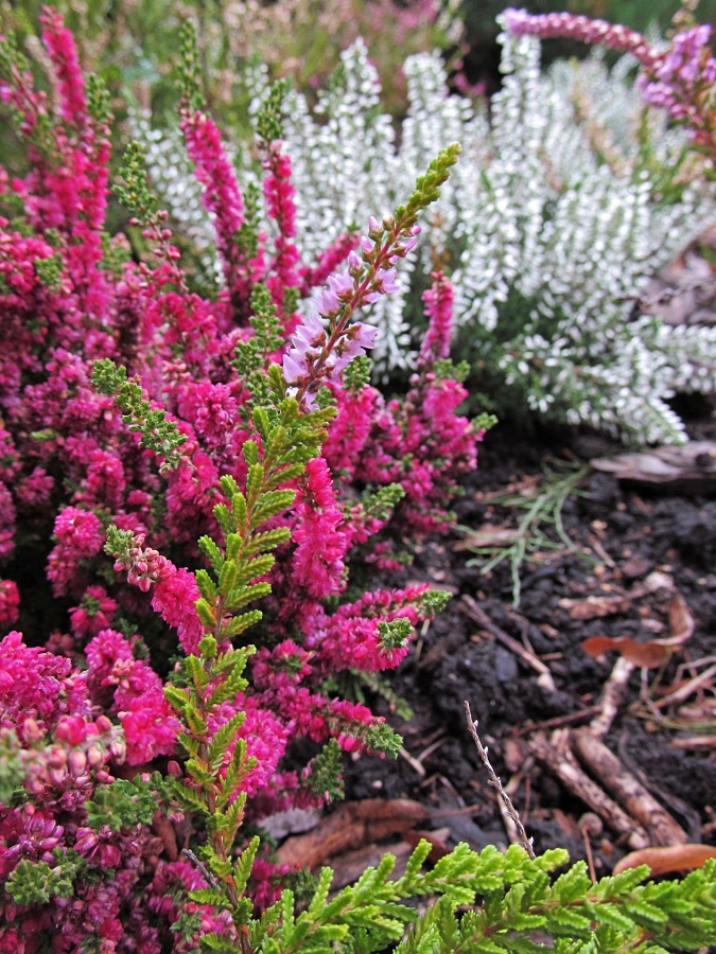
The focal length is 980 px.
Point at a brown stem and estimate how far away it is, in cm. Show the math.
Position in the image: (499, 784)
Edge pixels: (463, 704), (531, 857)
Apparent size = √((531 − 463)² + (857 − 704)²) = 167 px
Actual size ≈ 3.9 cm
Depth = focal length × actual size / apparent size = 980 × 3.9 / 167 = 22.9 cm
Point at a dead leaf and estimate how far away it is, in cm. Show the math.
Position in the image: (352, 829)
Edge pixels: (278, 857), (423, 805)
Apparent size = √((423 − 278)² + (857 − 805)²) = 154 px
Actual size ≈ 4.7 cm
Depth = focal length × actual size / apparent size = 980 × 4.7 / 154 = 29.9 cm
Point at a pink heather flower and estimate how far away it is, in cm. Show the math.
Position in the image: (215, 187)
Edge pixels: (196, 112), (232, 290)
Apparent size = √((232 − 196)² + (290 − 112)²) = 182 px
Actual size ≈ 5.6 cm
Depth = focal length × actual size / apparent size = 980 × 5.6 / 182 = 30.2 cm
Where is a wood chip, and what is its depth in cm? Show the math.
Position in the image: (584, 785)
Edge pixels: (535, 734), (644, 847)
Apparent size = √((644 − 535)² + (847 − 734)²) = 157 px
Actual size ≈ 5.2 cm
Depth = focal length × actual size / apparent size = 980 × 5.2 / 157 = 32.5 cm
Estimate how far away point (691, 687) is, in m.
0.356
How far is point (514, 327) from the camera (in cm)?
45.0
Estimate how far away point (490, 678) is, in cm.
33.8
